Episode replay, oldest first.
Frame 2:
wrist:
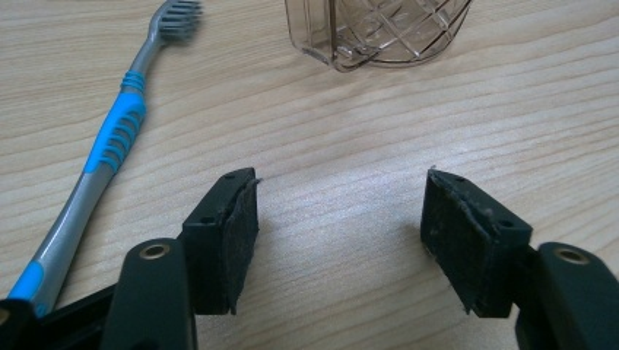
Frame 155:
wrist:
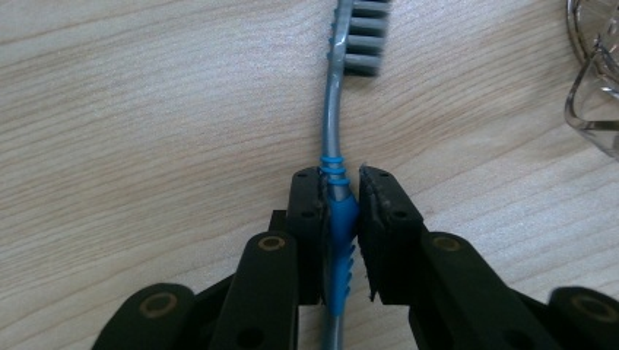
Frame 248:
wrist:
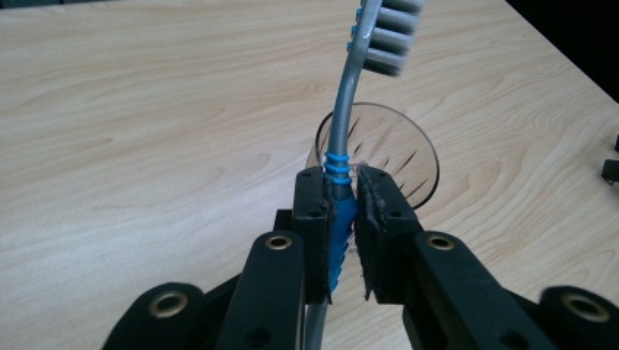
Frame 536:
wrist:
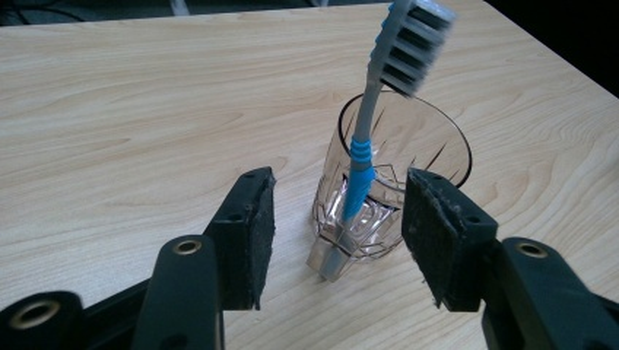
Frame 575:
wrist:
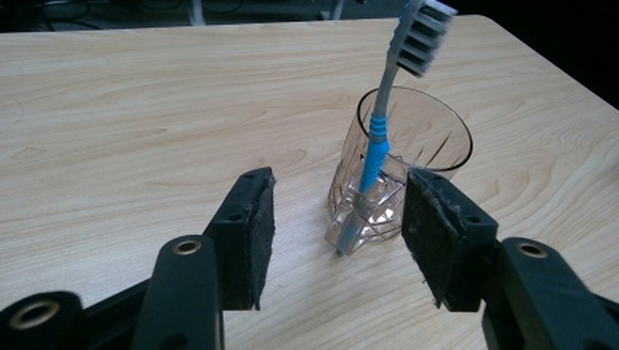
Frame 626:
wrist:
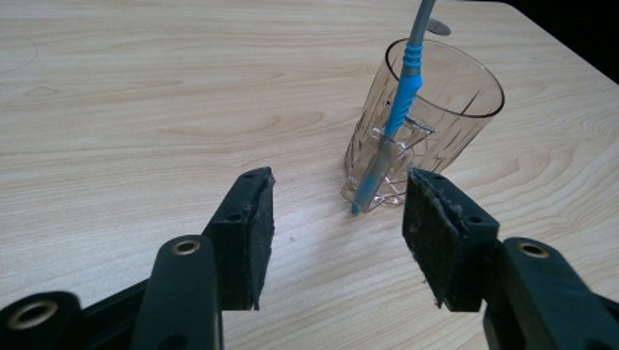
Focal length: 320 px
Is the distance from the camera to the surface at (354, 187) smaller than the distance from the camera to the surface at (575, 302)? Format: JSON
{"estimate": false}
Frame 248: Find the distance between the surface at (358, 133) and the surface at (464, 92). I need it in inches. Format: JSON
{"estimate_in": 10}
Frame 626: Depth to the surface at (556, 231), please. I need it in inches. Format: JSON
{"estimate_in": 11}
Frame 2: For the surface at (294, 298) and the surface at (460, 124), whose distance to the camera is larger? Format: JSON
{"estimate": "surface at (460, 124)"}
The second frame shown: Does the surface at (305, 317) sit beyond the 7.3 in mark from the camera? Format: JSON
{"estimate": false}
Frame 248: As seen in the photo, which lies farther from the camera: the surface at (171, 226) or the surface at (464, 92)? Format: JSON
{"estimate": "surface at (464, 92)"}
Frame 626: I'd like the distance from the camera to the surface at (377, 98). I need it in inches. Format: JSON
{"estimate_in": 8}
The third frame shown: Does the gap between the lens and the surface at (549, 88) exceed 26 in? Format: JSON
{"estimate": false}
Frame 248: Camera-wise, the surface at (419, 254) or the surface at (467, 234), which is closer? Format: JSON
{"estimate": "surface at (419, 254)"}
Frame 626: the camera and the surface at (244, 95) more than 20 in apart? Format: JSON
{"estimate": false}
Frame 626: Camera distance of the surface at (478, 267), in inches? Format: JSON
{"estimate_in": 3}
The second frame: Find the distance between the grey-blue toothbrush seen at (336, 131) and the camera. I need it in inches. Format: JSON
{"estimate_in": 4}
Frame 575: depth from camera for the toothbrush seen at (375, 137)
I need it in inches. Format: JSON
{"estimate_in": 6}
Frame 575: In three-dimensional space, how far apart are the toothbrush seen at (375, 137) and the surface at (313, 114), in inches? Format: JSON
{"estimate_in": 8}
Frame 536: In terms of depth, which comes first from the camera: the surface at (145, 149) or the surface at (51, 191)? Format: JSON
{"estimate": "surface at (51, 191)"}
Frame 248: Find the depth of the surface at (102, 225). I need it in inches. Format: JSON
{"estimate_in": 9}
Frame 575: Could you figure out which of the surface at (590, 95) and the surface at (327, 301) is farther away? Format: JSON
{"estimate": "surface at (590, 95)"}
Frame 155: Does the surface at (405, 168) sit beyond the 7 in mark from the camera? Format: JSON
{"estimate": false}
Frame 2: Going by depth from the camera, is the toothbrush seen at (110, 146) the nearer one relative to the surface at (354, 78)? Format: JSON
{"estimate": true}
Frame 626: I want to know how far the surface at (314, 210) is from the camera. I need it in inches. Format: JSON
{"estimate_in": 9}
